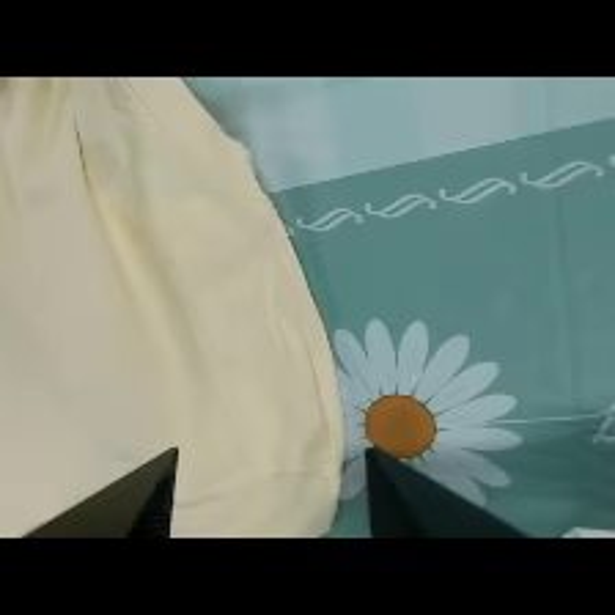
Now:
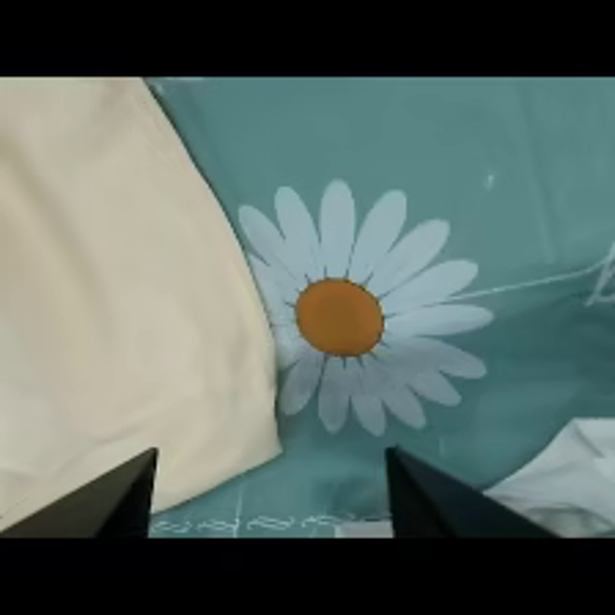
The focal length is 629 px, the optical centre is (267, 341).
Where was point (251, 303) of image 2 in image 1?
[331, 405]
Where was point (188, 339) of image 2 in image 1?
[270, 427]
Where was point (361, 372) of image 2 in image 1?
hidden
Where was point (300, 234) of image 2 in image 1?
[381, 357]
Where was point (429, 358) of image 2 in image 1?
[468, 467]
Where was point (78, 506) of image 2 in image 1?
on the gripper
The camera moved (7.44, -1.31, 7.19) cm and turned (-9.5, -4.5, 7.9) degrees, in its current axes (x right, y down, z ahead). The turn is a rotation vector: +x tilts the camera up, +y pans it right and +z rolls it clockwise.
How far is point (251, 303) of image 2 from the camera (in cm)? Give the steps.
Match in image 1: (331, 405)
Lens distortion: small
Without the rotation = (331, 405) rotated by (9.5, 4.5, -7.9) degrees = (382, 288)
Shift in x = 382 - 251 = 131 px
Pixels from centre = 382 - 267 = 115 px
Depth = (focal length * move right - pixels from centre * move ahead) / shift = (629 * 7.44 - 115 * 7.19) / 131 = (4679.76 - 826.85) / 131 = 3852.91 / 131 = 29.4 cm
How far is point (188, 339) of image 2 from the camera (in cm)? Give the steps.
Match in image 1: (270, 427)
Lens distortion: small
Without the rotation = (270, 427) rotated by (9.5, 4.5, -7.9) degrees = (324, 318)
Shift in x = 324 - 188 = 136 px
Pixels from centre = 324 - 267 = 57 px
Depth = (focal length * move right - pixels from centre * move ahead) / shift = (629 * 7.44 - 57 * 7.19) / 136 = (4679.76 - 409.83) / 136 = 4269.93 / 136 = 31.4 cm
